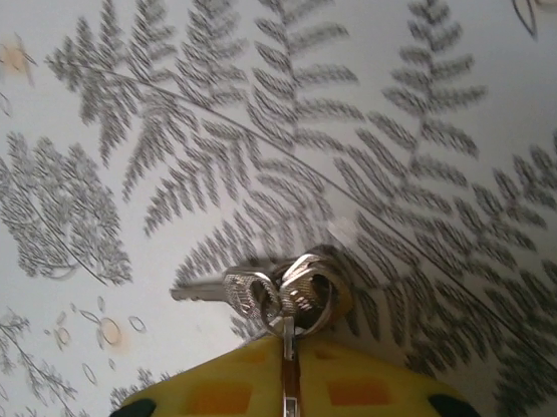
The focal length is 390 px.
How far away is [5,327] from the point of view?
16.0cm

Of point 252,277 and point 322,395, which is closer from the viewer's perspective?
point 322,395

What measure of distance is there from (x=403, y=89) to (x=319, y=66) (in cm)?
1.9

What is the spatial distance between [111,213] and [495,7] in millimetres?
111

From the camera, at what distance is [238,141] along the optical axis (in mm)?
96

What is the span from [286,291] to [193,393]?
1.26 inches

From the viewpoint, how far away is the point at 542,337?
7.2cm

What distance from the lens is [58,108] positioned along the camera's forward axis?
0.126 metres

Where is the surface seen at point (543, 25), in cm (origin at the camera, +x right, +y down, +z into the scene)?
(4.5, -3.1, 6.5)

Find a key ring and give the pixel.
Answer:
(307, 289)

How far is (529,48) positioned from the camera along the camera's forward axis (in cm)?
6.7

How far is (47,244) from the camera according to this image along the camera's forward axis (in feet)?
0.455

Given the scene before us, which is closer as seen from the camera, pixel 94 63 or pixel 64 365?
pixel 94 63

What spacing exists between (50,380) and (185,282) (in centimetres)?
8.5

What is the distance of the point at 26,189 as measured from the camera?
0.140 metres

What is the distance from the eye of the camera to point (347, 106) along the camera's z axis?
83 millimetres

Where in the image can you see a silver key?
[289, 405]

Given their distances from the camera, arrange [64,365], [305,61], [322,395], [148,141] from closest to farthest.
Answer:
1. [322,395]
2. [305,61]
3. [148,141]
4. [64,365]

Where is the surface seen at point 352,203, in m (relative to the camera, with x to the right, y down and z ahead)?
(0.016, -0.001, 0.085)
